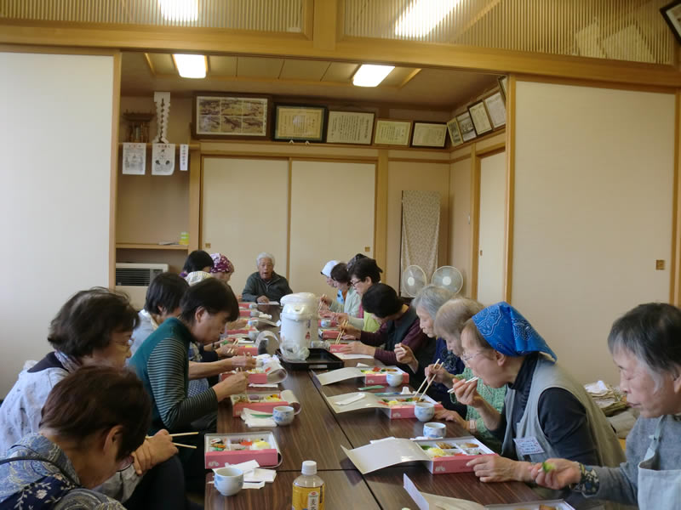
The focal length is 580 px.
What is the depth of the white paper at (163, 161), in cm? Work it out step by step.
Edges: (163, 143), (163, 176)
True span: about 36.0 cm
Span in the image = 176 - 143 = 33 px
Distance = focal length * true span / span in the image = 580 * 36.0 / 33 = 632.7 cm
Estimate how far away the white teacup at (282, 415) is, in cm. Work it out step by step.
Edges: (272, 415), (295, 415)
True span: about 7.6 cm
Span in the image = 295 - 272 = 23 px
Distance = focal length * true span / span in the image = 580 * 7.6 / 23 = 191.7 cm
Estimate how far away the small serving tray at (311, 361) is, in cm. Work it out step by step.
Edges: (281, 364), (342, 360)
True span: about 30.1 cm
Span in the image = sqrt((342 - 281)^2 + (364 - 360)^2) = 61 px
Distance = focal length * true span / span in the image = 580 * 30.1 / 61 = 286.2 cm
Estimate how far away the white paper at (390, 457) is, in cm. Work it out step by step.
Edges: (351, 461), (421, 448)
True span: about 20.2 cm
Span in the image = sqrt((421 - 351)^2 + (461 - 448)^2) = 71 px
Distance = focal length * true span / span in the image = 580 * 20.2 / 71 = 165.0 cm
